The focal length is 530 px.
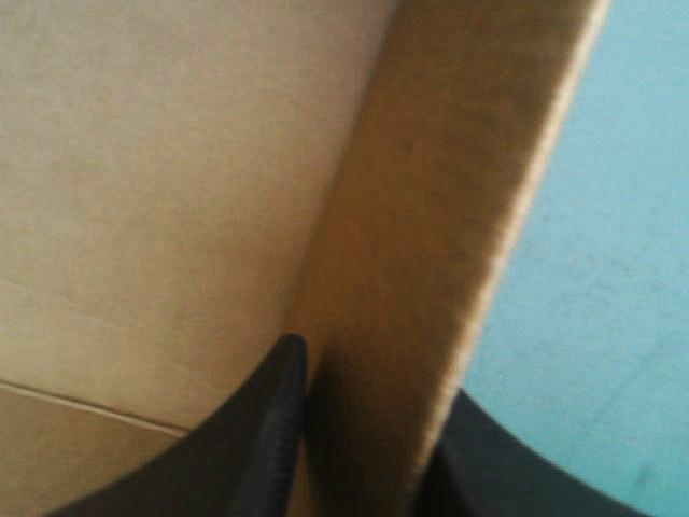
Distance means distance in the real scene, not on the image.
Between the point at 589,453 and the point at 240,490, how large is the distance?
18.9 centimetres

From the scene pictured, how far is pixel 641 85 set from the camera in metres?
0.194

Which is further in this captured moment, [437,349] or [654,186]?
[654,186]

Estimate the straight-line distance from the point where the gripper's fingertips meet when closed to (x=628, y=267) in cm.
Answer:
13.3

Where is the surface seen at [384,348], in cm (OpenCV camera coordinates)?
(0.7, 2.0, 9.3)

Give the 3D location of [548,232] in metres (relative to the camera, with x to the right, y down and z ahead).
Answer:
(0.076, -0.001, 0.199)

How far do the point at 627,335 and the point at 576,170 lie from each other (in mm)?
66

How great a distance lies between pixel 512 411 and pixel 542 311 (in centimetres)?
4.1

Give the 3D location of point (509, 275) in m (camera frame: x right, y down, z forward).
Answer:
(0.063, 0.016, 0.200)

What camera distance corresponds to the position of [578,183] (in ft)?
0.646

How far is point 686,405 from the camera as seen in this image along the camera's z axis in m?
0.208

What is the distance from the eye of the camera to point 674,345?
205 mm

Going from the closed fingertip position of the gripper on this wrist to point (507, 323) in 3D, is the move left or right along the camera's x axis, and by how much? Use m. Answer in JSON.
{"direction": "right", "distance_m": 0.061}

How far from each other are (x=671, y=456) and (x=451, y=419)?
178 millimetres

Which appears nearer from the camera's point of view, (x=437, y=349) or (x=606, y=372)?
(x=437, y=349)

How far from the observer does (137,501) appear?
0.198ft

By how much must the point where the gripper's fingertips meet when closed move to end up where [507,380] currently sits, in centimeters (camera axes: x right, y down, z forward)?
(6.2, 2.4, 8.3)

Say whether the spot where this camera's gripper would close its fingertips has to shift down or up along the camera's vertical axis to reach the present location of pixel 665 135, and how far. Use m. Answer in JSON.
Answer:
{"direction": "up", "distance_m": 0.068}

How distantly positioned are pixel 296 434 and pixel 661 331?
0.163 metres

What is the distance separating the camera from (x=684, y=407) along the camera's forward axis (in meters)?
0.208

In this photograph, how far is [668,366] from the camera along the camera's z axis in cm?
20.6

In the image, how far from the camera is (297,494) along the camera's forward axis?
0.386 feet

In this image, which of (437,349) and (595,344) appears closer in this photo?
(437,349)

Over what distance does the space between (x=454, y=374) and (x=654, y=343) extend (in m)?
0.167

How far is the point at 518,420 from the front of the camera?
20.7cm
